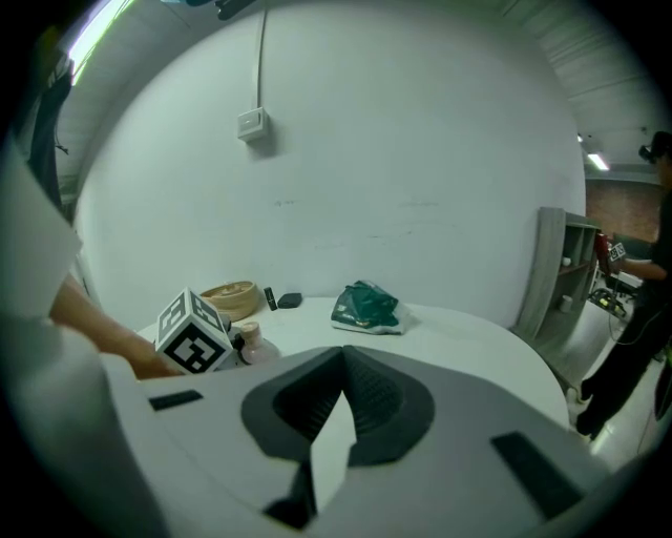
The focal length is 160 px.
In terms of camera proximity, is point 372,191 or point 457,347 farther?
point 372,191

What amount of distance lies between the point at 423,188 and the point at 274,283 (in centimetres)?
58.5

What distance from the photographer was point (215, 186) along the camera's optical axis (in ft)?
1.436

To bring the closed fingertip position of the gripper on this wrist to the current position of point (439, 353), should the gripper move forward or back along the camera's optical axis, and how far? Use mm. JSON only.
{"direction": "forward", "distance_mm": 143}

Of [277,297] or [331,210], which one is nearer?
[331,210]

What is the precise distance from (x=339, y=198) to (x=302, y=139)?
21.7cm

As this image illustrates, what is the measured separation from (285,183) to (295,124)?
0.192 metres

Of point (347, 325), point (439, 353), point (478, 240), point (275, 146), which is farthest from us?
point (478, 240)

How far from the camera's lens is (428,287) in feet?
1.725

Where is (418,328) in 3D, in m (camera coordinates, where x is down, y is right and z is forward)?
(0.140, 0.183, 0.328)

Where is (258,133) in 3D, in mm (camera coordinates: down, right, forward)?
(-402, -240, 365)

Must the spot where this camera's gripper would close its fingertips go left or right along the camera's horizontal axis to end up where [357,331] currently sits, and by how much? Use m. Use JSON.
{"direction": "right", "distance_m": 0.051}

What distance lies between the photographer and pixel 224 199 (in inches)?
17.79

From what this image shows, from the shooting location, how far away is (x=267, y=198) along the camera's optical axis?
1.480ft

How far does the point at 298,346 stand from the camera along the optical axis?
322 millimetres

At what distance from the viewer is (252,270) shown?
0.527 metres

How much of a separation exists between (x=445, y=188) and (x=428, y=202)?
0.079 metres

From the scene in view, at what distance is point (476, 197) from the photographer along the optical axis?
0.420 m

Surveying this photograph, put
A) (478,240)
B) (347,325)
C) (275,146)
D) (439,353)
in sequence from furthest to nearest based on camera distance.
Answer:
1. (478,240)
2. (275,146)
3. (347,325)
4. (439,353)

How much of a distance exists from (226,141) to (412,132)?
0.610 meters

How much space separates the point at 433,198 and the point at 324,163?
349mm

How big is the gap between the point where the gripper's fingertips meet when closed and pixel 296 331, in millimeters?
301

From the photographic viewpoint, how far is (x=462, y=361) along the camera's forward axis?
0.218 meters

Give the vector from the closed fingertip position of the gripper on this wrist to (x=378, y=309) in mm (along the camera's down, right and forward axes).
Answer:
(35, 91, 212)

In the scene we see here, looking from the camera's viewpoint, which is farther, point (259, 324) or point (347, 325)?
point (259, 324)

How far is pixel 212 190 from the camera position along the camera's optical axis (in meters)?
0.442

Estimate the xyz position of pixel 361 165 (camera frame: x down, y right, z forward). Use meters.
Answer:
(-0.298, 0.068, 0.416)
